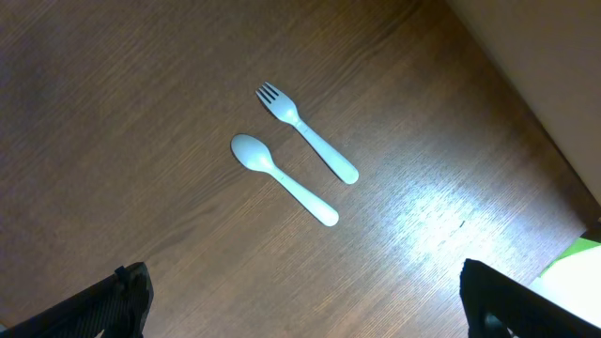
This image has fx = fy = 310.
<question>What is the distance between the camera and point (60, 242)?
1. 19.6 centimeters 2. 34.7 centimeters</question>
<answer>2</answer>
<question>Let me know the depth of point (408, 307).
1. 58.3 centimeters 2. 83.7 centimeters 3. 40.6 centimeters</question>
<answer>3</answer>
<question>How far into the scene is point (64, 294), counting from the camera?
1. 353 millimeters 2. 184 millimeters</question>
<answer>1</answer>
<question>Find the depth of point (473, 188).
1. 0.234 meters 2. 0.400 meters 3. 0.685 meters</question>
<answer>2</answer>
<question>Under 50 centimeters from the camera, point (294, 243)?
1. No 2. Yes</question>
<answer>2</answer>
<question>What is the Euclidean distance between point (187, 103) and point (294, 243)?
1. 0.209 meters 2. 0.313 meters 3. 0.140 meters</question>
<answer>1</answer>
